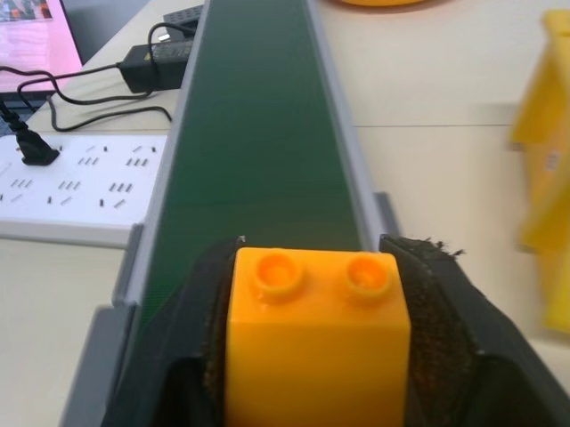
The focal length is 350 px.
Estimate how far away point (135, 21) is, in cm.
52.3
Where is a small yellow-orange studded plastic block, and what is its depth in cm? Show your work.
Pixel: (317, 342)
Opposite edges: (226, 337), (410, 337)
Apparent span = 410 - 226 = 184 px
Real span ~ 3.4 cm
Depth = focal length * real span / apparent span = 350 * 3.4 / 184 = 6.5 cm
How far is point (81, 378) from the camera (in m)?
0.110
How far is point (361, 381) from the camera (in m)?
0.065
